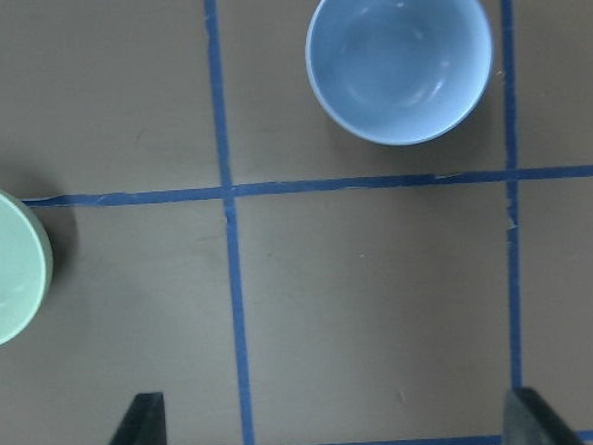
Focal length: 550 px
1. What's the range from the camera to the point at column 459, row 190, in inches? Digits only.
18.6
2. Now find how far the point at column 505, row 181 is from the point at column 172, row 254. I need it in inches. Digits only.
11.4
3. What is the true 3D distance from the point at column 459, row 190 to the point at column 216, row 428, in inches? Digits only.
11.8
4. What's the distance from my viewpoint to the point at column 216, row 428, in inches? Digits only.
19.9
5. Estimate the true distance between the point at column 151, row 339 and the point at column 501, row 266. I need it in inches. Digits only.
12.3
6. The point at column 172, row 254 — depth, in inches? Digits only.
18.9
